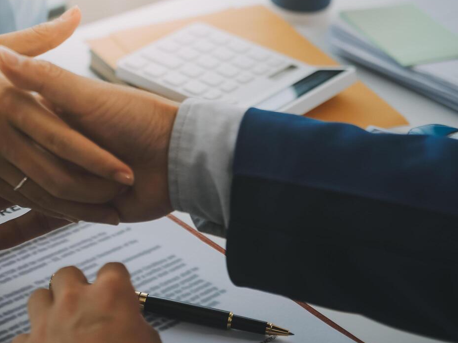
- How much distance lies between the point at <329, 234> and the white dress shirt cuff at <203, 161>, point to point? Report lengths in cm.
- 9.4 cm
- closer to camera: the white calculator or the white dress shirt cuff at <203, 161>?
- the white dress shirt cuff
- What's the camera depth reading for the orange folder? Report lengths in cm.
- 102.7 cm
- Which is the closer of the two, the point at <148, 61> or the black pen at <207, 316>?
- the black pen at <207, 316>
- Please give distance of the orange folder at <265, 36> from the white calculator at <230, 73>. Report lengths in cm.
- 12.5 cm
